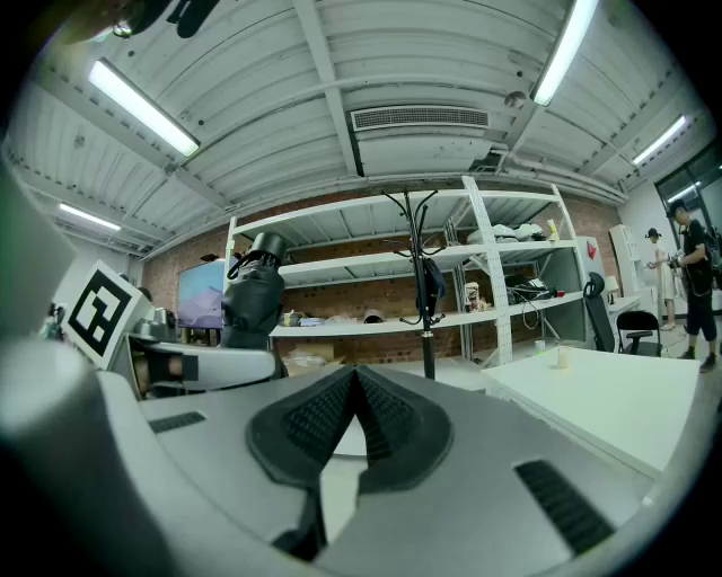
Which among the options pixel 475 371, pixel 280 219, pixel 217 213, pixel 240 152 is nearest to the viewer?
pixel 475 371

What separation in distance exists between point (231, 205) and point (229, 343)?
283.0cm

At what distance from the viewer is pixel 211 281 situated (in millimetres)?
1407

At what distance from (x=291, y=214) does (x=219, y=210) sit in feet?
6.28

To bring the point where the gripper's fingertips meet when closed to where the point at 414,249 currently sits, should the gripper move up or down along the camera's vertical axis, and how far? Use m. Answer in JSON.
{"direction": "up", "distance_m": 0.224}

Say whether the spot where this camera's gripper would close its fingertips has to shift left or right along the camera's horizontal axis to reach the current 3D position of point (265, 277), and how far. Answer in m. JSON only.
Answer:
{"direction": "left", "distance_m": 0.092}

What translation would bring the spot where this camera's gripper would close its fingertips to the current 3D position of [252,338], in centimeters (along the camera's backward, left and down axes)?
(-3.5, 9.6, -0.2)

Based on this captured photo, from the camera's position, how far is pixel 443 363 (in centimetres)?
128.8

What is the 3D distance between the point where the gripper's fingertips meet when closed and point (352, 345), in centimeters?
159.4

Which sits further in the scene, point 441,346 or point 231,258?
point 441,346

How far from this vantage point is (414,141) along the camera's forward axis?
1264 millimetres

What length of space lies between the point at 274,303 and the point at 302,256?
1.78m

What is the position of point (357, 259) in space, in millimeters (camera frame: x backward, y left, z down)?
(-1038, 25, -154)

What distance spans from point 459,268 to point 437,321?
0.98 meters

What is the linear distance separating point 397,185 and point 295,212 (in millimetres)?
1250

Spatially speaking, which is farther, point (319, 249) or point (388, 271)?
point (319, 249)

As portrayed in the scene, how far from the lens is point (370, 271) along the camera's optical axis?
1.40m

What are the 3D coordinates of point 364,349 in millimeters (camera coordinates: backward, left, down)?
(-1581, -37, 631)

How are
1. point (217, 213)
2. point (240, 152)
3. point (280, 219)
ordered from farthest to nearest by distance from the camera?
point (217, 213) > point (240, 152) > point (280, 219)

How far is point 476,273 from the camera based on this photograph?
1.52 meters

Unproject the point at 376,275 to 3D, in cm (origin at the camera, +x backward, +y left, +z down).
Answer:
(-160.2, -14.4, -8.7)

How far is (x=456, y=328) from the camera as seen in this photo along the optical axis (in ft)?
4.87

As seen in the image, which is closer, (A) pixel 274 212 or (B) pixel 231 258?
(B) pixel 231 258

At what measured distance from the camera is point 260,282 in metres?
0.16

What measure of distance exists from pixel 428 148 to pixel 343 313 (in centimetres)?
184.8

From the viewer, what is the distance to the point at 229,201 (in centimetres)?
211.2

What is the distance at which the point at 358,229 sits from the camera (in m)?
1.55
